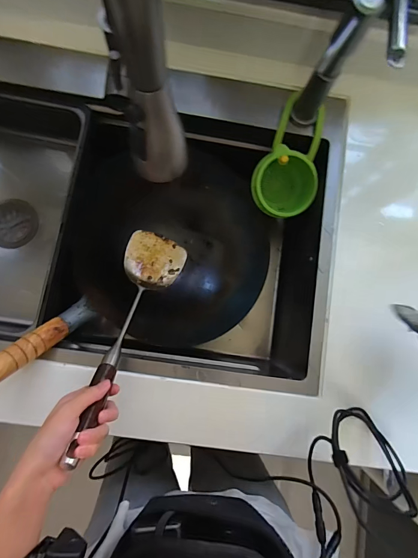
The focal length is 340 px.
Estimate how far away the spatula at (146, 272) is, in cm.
47.0
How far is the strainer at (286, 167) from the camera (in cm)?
58.9
